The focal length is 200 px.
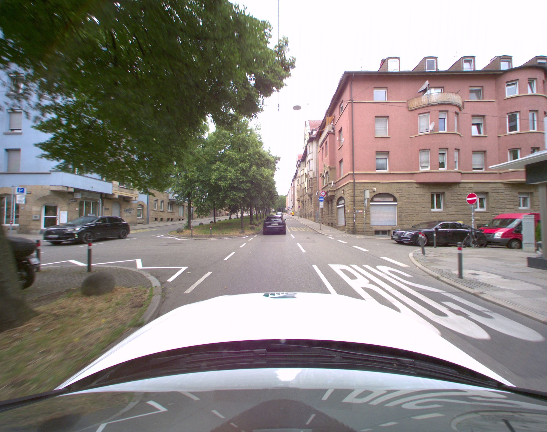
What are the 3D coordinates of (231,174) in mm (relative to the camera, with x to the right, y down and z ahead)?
(-3734, -3224, 16531)

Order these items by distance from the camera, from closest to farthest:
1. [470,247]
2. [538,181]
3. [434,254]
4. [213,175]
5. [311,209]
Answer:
[538,181] < [434,254] < [470,247] < [213,175] < [311,209]

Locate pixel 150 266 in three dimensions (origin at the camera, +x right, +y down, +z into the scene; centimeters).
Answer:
(-387, 157, 625)

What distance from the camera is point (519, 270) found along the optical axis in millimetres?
5449

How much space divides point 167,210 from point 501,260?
37.6 metres

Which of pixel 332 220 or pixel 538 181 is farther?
pixel 332 220

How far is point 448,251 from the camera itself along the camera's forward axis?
28.3 ft

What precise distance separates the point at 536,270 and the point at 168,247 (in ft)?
42.8

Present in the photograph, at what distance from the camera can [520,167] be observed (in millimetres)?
6289

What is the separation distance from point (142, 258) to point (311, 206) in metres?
34.1

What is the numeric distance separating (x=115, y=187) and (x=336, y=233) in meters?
23.5

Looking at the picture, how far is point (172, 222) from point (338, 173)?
29.0 meters

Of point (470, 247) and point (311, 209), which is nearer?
point (470, 247)

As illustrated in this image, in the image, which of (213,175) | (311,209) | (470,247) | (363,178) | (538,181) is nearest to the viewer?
(538,181)

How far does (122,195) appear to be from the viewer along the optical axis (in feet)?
75.4

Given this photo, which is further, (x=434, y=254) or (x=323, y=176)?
(x=323, y=176)

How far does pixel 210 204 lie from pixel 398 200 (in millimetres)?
16918

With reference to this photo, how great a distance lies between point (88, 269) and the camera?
592cm

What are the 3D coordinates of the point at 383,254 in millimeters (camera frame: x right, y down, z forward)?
(4423, 1628, 8498)

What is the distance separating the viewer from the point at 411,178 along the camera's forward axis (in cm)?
1849

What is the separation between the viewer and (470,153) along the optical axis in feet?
60.7

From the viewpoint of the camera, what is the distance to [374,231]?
18238 mm

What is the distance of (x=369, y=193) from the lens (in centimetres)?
1752
